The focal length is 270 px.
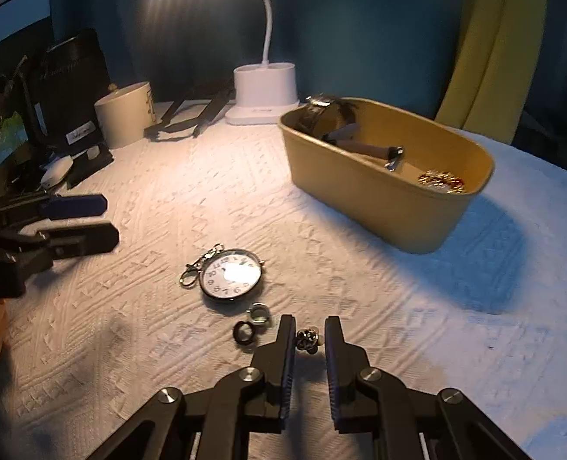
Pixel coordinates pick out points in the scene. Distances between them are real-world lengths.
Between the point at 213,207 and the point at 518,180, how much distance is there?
350mm

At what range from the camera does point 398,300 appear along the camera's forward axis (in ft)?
0.463

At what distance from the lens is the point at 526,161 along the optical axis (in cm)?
26.8

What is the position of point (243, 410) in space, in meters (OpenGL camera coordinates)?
(-0.013, -0.051, -0.063)

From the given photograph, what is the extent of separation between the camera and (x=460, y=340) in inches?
4.56

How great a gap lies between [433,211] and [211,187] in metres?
0.188

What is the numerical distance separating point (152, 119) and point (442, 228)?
0.426 metres

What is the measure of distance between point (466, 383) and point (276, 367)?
10.4 cm

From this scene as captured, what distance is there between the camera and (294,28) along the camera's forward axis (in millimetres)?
326

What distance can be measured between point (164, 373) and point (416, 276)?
0.531 ft

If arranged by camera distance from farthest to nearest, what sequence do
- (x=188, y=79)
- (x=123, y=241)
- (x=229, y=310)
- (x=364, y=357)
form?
(x=188, y=79), (x=123, y=241), (x=229, y=310), (x=364, y=357)

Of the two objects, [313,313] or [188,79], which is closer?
[313,313]

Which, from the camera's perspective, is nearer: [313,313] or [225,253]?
[313,313]

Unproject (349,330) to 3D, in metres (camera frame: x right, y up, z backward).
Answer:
(0.035, -0.053, -0.131)

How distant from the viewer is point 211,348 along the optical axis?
13.0 cm

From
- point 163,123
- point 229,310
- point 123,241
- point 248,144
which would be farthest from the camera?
point 163,123

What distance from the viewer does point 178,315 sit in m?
0.146

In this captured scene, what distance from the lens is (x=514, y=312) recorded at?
11.9 cm

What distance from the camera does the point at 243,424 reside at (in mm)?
58

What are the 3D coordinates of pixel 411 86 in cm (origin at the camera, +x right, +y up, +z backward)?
(18.9, 22.7, -33.1)

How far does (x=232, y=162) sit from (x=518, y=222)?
29.5 centimetres

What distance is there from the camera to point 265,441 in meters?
0.093

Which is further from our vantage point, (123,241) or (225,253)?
(123,241)
